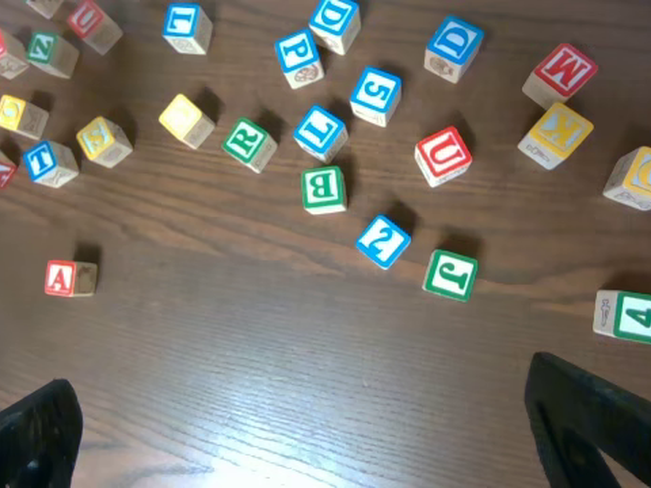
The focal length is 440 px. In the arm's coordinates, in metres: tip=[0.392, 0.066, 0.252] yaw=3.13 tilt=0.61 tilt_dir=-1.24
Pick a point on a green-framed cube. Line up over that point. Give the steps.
Green-framed cube: at (452, 269)
Where the gripper would land: (364, 332)
Offset right in the picture ≈ 0.063 m
Offset up in the picture ≈ 0.047 m
Picture right, in the arm's axes = (cos(yaw), sin(yaw)) = (cos(3.13), sin(3.13)) = (-1.000, 0.012)
Picture up, in the arm's axes = (-sin(yaw), cos(yaw)) = (-0.012, -1.000)
Move = offset right · picture right + offset up · picture up = 0.063 · (-1.000, 0.012) + 0.047 · (-0.012, -1.000) = (-0.064, -0.046) m
Goal = tip + move = (0.392, 0.066) + (-0.064, -0.046) = (0.328, 0.020) m
Distance to move = √((-0.064)² + (-0.046)²) = 0.079 m
Lined up before moving (within 0.02 m)? 0.079 ≥ 0.02, so no
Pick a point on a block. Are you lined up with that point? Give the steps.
Block: at (567, 68)
Where the gripper would land: (364, 332)
Offset right in the picture ≈ 0.144 m
Offset up in the picture ≈ 0.184 m
Picture right, in the arm's axes = (cos(yaw), sin(yaw)) = (cos(3.13), sin(3.13)) = (-1.000, 0.012)
Picture up, in the arm's axes = (-sin(yaw), cos(yaw)) = (-0.012, -1.000)
Move = offset right · picture right + offset up · picture up = 0.144 · (-1.000, 0.012) + 0.184 · (-0.012, -1.000) = (-0.146, -0.182) m
Goal = tip + move = (0.392, 0.066) + (-0.146, -0.182) = (0.246, -0.116) m
Distance to move = √((-0.146)² + (-0.182)²) = 0.233 m
Lined up (within 0.02 m)? 0.233 ≥ 0.02, so no
